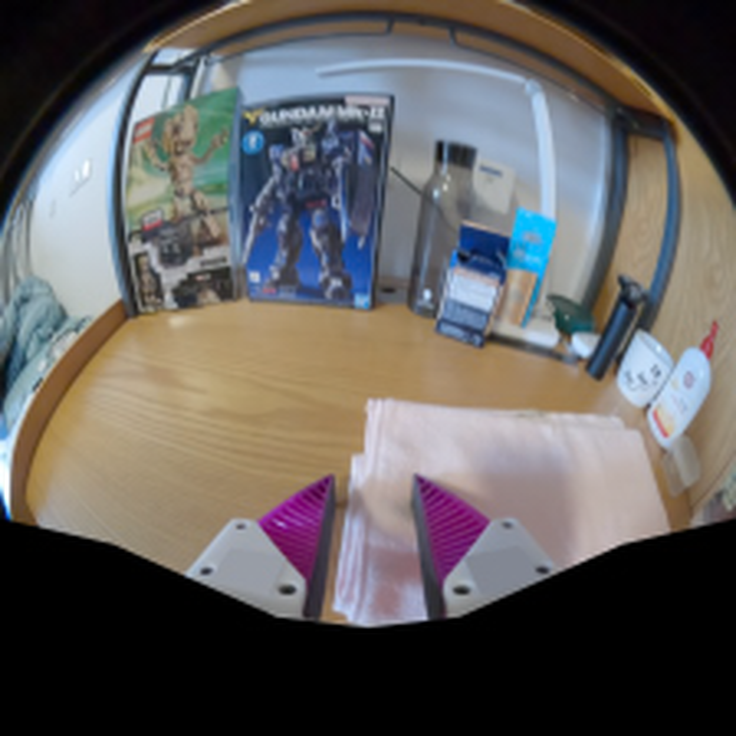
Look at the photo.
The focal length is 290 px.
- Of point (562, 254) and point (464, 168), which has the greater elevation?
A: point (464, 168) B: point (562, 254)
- A
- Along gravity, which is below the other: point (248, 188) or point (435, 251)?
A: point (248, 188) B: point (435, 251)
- B
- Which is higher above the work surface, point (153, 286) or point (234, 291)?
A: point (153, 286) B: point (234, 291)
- A
